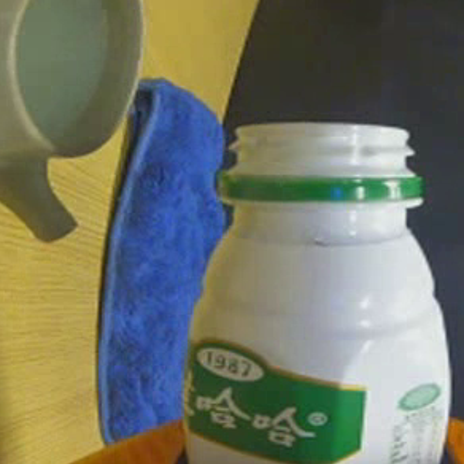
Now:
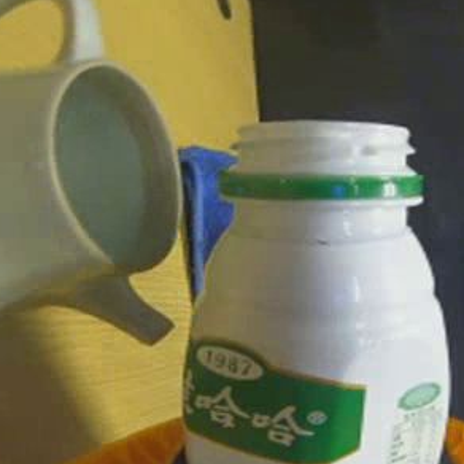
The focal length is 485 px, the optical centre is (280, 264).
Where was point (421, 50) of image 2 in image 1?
[420, 46]
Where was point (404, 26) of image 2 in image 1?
[411, 20]
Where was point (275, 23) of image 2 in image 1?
out of view
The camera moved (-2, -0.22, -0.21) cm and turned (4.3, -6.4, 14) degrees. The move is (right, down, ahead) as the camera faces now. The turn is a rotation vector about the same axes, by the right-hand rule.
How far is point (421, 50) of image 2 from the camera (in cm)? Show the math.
In image 1: (420, 46)
Lens distortion: too large to triangulate
Estimated depth ≈ 51.4 cm
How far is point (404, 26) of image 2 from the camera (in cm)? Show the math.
In image 1: (411, 20)
Lens distortion: too large to triangulate
Estimated depth ≈ 52.3 cm
